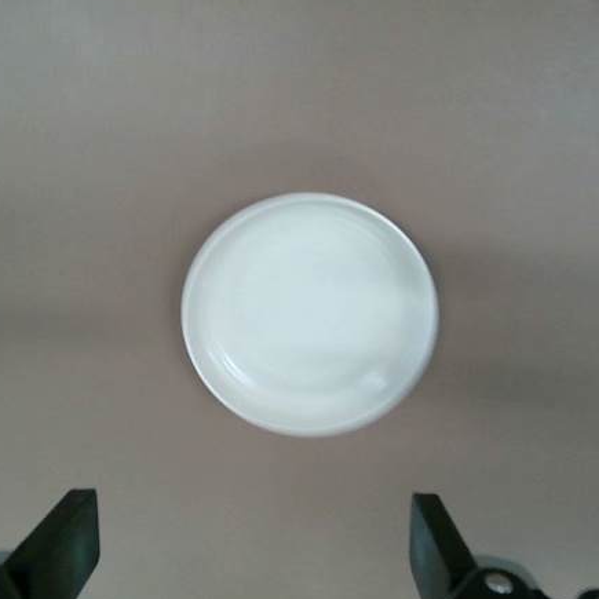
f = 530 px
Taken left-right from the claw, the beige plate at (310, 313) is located 2.7 centimetres to the right.
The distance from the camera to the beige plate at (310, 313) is 43.7 centimetres.
